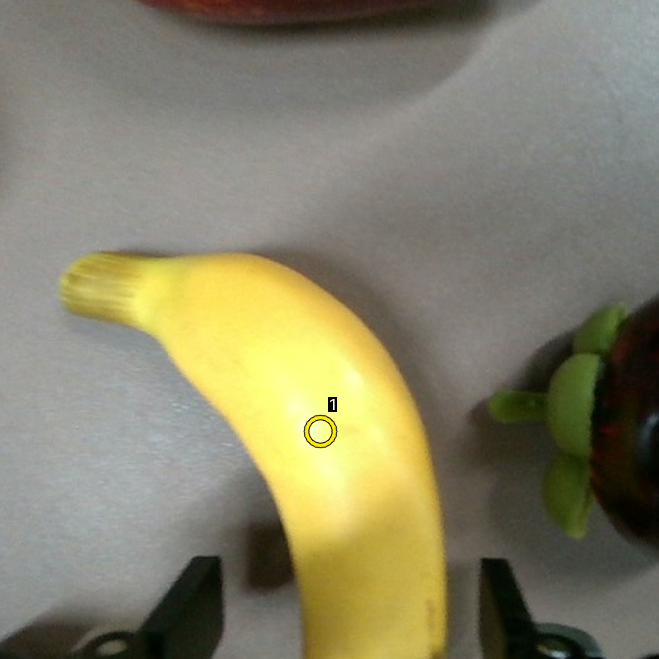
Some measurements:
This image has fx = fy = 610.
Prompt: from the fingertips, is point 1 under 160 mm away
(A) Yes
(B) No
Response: A

